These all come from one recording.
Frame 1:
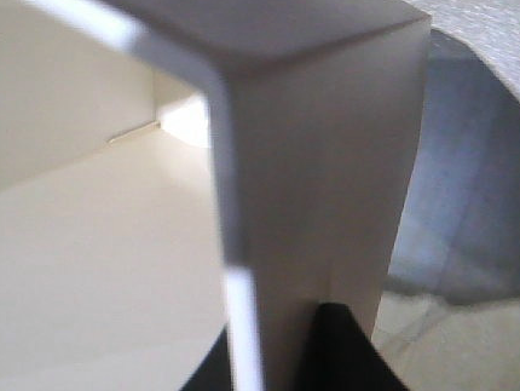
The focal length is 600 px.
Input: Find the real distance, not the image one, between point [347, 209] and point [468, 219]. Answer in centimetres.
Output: 57.2 cm.
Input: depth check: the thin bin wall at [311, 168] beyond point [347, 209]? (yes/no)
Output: No.
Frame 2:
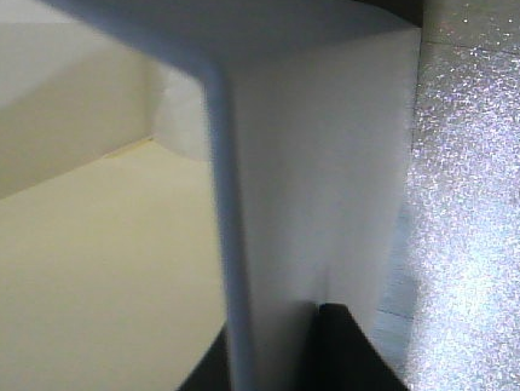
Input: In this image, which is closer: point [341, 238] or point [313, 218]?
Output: Point [313, 218].
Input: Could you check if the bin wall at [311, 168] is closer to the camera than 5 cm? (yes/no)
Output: No.
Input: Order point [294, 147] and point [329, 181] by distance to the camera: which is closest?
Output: Point [294, 147].
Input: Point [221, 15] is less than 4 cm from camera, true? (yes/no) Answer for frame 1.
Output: No.
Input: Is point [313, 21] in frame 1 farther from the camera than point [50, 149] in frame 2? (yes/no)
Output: No.
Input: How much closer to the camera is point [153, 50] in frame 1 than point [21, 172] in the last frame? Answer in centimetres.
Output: 33.8 cm.
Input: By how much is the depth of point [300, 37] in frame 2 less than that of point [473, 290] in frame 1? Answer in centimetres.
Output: 60.0 cm.
